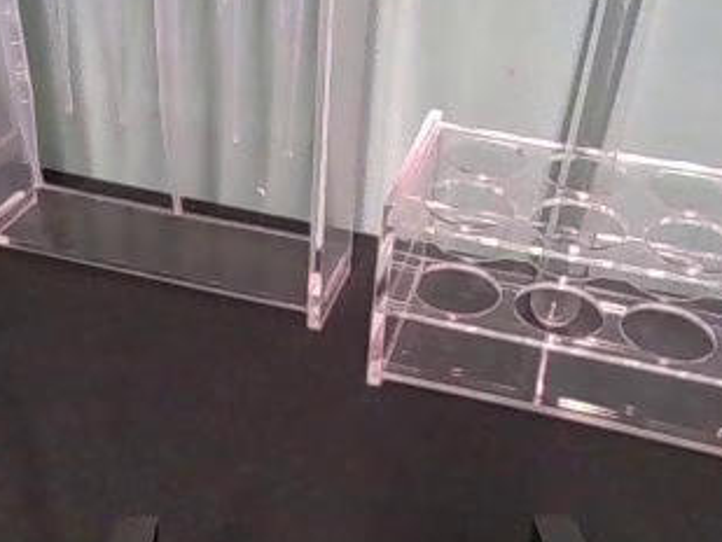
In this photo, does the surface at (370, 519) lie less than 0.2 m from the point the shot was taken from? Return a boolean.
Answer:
False
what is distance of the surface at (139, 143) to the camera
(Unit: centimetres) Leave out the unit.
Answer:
41
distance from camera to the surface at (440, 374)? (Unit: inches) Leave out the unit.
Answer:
13
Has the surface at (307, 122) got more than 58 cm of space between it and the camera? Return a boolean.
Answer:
False
